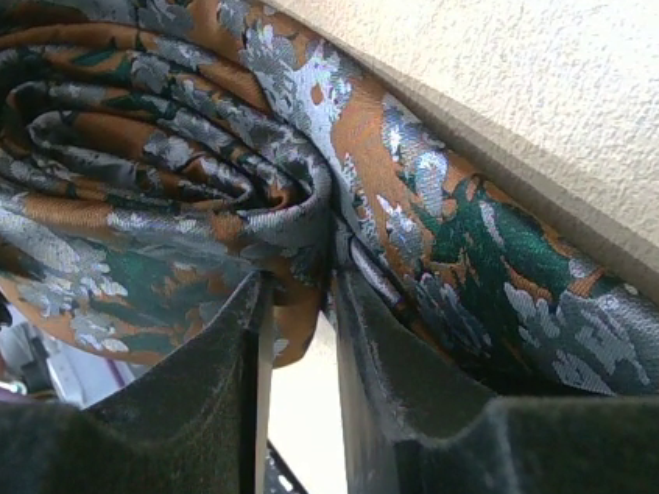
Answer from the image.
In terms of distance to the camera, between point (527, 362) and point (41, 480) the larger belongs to point (527, 362).
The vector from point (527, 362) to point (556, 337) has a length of 0.009 metres.
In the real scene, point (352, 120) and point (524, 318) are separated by 0.046 metres, point to point.
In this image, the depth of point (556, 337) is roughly 0.097 metres.
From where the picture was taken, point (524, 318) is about 0.102 metres away.
